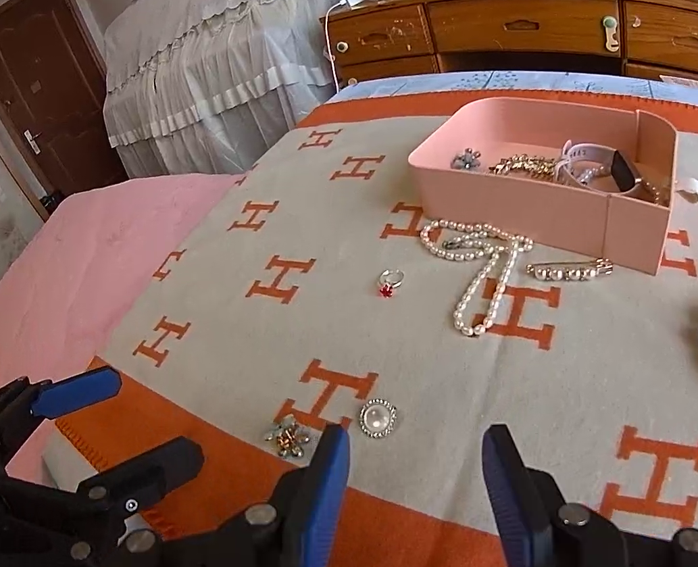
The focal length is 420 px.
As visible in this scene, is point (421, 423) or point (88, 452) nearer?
point (421, 423)

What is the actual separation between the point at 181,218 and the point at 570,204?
767 millimetres

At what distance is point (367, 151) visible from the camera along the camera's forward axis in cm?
41.1

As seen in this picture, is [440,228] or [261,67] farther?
[261,67]

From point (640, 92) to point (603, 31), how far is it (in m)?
0.55

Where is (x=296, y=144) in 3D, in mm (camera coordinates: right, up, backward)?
(-69, 173, -494)

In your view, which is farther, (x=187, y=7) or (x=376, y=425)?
(x=187, y=7)

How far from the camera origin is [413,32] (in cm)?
97.8

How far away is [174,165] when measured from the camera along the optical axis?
178.2 cm

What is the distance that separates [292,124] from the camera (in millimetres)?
1317

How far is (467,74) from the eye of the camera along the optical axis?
514 mm

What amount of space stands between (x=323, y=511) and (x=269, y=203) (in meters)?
0.36

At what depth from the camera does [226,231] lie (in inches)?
15.67

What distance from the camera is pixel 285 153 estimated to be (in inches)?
19.17

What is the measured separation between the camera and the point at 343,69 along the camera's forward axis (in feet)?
3.86

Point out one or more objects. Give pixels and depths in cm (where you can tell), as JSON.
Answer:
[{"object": "white pearl necklace", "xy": [482, 275]}, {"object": "pale green flower brooch", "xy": [287, 438], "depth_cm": 21.0}, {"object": "gold chain", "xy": [526, 165]}, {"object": "short silver pearl clip", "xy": [569, 272], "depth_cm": 21.4}, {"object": "pink plastic box", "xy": [522, 214], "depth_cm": 23.6}, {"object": "small sparkly flower pin", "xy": [466, 160], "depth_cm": 31.1}]

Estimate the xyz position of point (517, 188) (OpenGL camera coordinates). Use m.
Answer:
(0.097, 0.058, -0.225)

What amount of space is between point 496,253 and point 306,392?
0.14 meters
